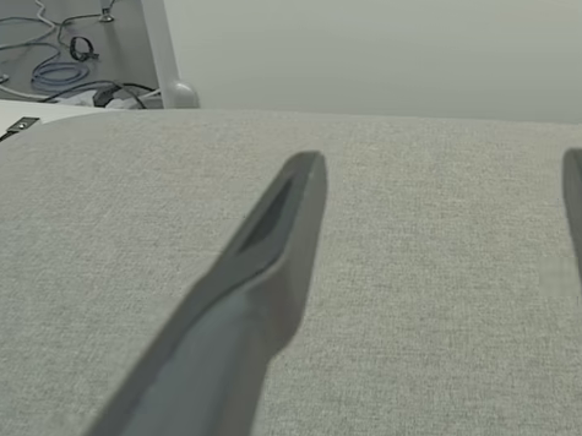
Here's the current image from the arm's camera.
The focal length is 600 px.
1. How far away from the viewer does pixel (313, 83) sit?
75.0 centimetres
2. 20 centimetres: is pixel (87, 219) farther than that from the camera? Yes or no?
Yes
3. Camera-to-pixel (289, 63) range?
74.1 centimetres
4. Please determine whether pixel (36, 383) is closer to the camera than pixel (232, 211). Yes or no?
Yes
5. How far from the camera would you say pixel (96, 55) is?
150.6 centimetres
6. For this image, determine the depth of pixel (241, 294).
7.9 centimetres
7. Estimate the distance that separates pixel (313, 83) and pixel (87, 219).
40.8 centimetres
